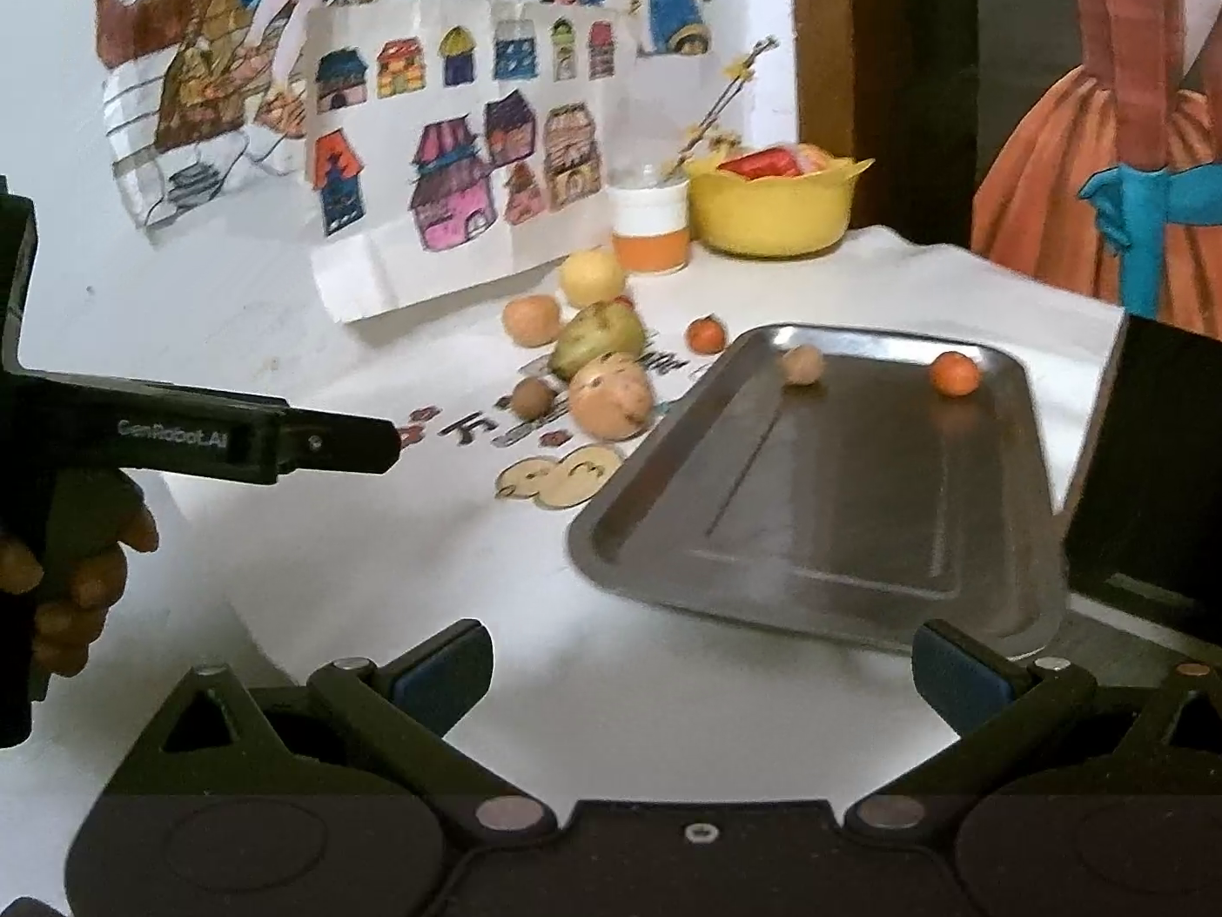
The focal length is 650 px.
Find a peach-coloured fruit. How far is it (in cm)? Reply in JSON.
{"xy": [610, 398], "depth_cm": 35.3}
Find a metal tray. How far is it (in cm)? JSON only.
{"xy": [835, 496], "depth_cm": 32.0}
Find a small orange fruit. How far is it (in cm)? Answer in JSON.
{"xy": [954, 372], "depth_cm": 39.1}
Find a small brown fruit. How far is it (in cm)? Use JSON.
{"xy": [802, 366], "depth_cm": 41.1}
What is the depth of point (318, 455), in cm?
18.7
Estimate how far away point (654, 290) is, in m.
0.612
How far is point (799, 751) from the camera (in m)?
0.203
